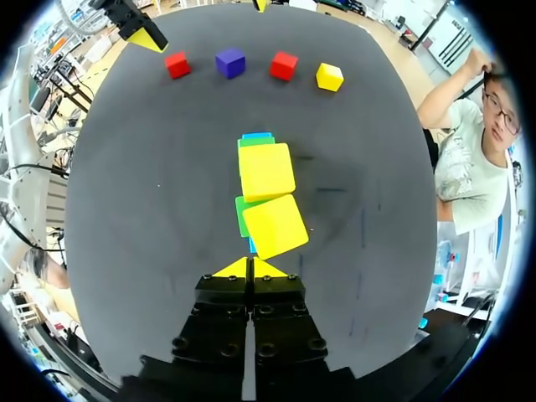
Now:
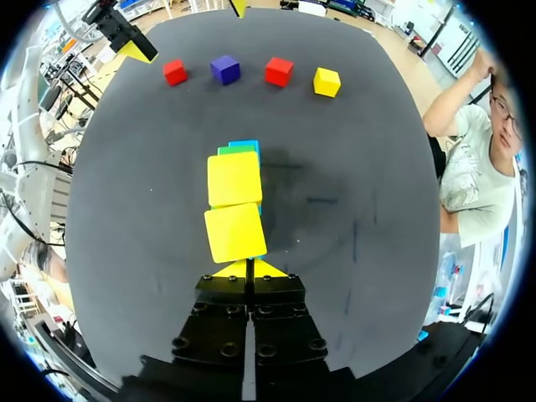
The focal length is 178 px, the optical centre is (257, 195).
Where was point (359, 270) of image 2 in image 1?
[367, 256]
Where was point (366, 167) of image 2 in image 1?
[369, 158]
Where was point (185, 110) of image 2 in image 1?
[191, 103]
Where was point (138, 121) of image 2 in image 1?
[140, 115]
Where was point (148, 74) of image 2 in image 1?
[148, 69]
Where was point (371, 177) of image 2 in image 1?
[374, 168]
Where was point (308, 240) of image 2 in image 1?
[320, 228]
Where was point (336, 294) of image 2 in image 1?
[347, 279]
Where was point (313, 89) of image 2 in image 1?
[317, 83]
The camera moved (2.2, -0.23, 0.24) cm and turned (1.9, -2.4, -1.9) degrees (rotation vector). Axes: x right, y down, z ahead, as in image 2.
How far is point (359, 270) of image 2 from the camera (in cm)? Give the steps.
Same point in image 1: (367, 256)
Lens distortion: too large to triangulate
Depth ≈ 16.9 cm
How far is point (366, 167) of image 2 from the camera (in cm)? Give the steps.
Same point in image 1: (369, 158)
Lens distortion: too large to triangulate
Depth ≈ 19.2 cm
